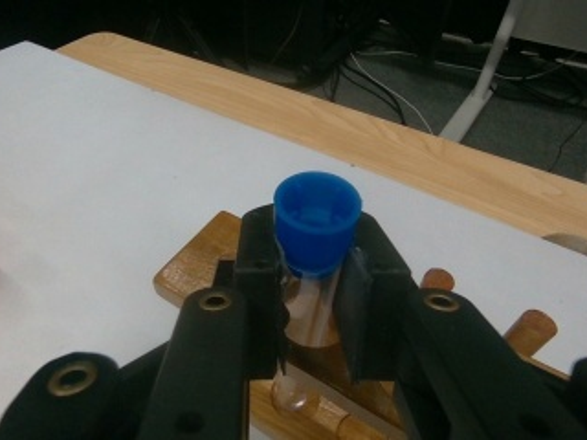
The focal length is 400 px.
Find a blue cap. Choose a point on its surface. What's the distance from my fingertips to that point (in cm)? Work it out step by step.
Where the fingertips would meet: at (296, 242), depth ≈ 11.2 cm
Blue cap: at (316, 197), depth ≈ 7.4 cm
Ahead = object depth − fingertip depth = 7.4 − 11.2 = -3.8 cm
Right of the fingertips ≈ 0.1 cm
Down from the fingertips ≈ -1.1 cm
Distance = √(ahead² + right² + down²) = √((-3.8)² + 0.1² + (-1.1)²) = 4.0 cm
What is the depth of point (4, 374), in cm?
18.6
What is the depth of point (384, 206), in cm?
25.7
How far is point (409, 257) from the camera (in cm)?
22.9
